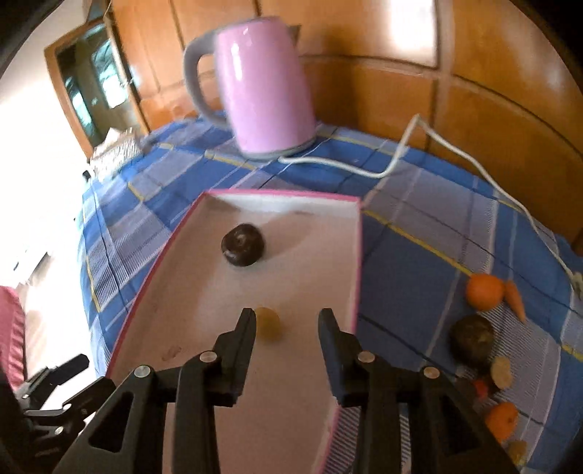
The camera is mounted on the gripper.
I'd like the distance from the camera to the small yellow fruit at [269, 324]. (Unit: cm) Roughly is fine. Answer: 16cm
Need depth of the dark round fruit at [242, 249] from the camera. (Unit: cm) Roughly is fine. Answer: 20cm
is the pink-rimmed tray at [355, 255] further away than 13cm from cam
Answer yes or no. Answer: yes
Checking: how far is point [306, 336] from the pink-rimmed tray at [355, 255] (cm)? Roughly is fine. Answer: 8cm
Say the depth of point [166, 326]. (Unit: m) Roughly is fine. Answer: 0.18m
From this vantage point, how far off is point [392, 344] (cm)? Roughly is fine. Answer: 15cm
